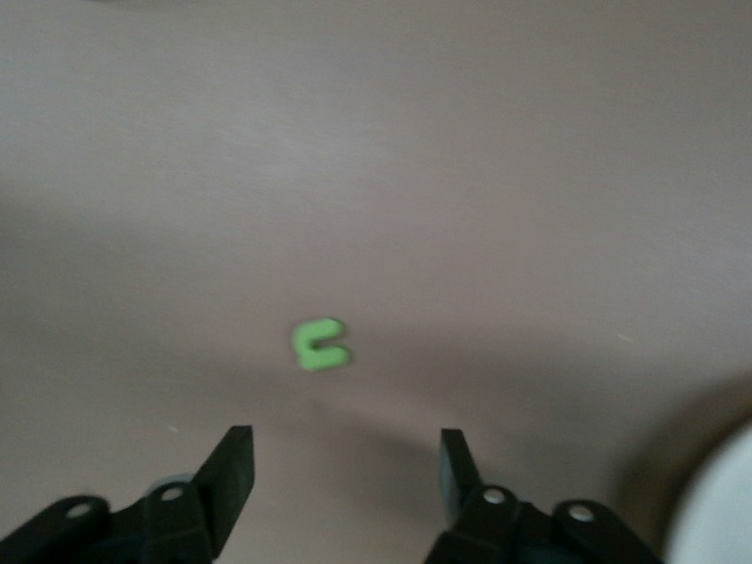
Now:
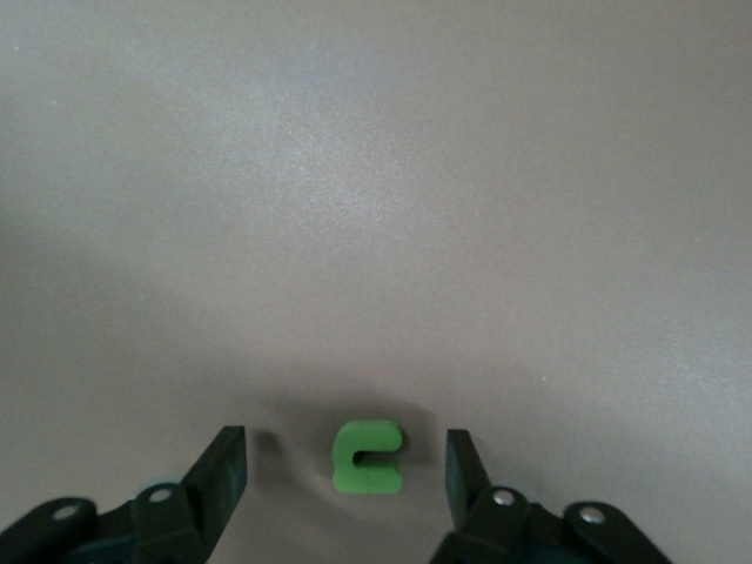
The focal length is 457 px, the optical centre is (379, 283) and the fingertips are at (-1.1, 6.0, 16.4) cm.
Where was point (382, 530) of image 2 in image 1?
[344, 392]
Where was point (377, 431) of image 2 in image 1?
[323, 325]
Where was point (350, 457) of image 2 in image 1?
[306, 344]
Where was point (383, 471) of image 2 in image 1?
[333, 352]
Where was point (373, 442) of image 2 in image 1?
[320, 332]
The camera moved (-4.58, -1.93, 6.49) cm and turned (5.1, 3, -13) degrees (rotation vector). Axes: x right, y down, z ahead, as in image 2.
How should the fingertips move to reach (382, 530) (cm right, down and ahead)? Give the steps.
Match in image 1: (344, 392)
Lens distortion: small
Without the rotation = (344, 392) rotated by (-5.1, -3, 13) degrees = (290, 423)
Disparity in y = 423 - 530 = -107 px
Pixels from centre = 423 - 283 = 140 px
Depth = (focal length × move down - pixels from centre × move ahead) / disparity = (457 × (-1.93) - 140 × 6.49) / (-107) = (-882.01 - 908.6) / (-107) = -1790.61 / (-107) = 16.7 cm
Right of the camera = (x - centre x) × depth / focal length = (382 - 379) × 16.7 / 457 = 0.1 cm
Down from the camera = (y - centre y) × depth / focal length = (530 - 283) × 16.7 / 457 = 9.0 cm
Offset = (right, down, depth) - fingertips = (0.1, 9.0, 16.7) - (-1.1, 6.0, 16.4) = (1.2, 3.0, 0.3) cm
Between the fingers? no
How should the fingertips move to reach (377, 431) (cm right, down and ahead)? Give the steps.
Match in image 1: (323, 325)
Lens distortion: small
Without the rotation = (323, 325) rotated by (-5.1, -3, 13) degrees = (285, 350)
Disparity in x = 285 - 377 = -92 px
Pixels from centre = 285 - 379 = -94 px
Depth = (focal length × move right - pixels from centre × move ahead) / disparity = (457 × (-4.58) - (-94) × 6.49) / (-92) = (-2093.06 - (-610.06)) / (-92) = -1483 / (-92) = 16.1 cm
Right of the camera = (x - centre x) × depth / focal length = (377 - 379) × 16.1 / 457 = -0.1 cm
Down from the camera = (y - centre y) × depth / focal length = (431 - 283) × 16.1 / 457 = 5.2 cm
Offset = (right, down, depth) - fingertips = (-0.1, 5.2, 16.1) - (-1.1, 6.0, 16.4) = (1.0, -0.8, -0.3) cm
Between the fingers? yes
